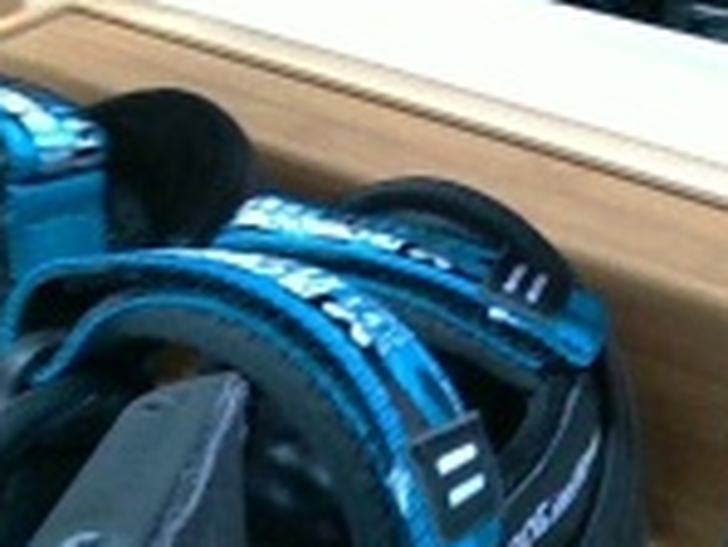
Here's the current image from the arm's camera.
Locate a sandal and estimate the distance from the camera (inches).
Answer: 378,378, 5 inches
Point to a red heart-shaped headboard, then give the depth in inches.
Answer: The camera can't see the red heart-shaped headboard from here.
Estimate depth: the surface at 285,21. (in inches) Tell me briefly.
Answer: Along the camera's viewing axis, the surface at 285,21 is 19 inches out.
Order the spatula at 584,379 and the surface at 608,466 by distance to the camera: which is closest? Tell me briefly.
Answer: I can't find the spatula in this picture.
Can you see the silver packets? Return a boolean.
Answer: false
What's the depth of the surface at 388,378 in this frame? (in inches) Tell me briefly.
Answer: The z-distance from the camera to the surface at 388,378 is 5 inches.
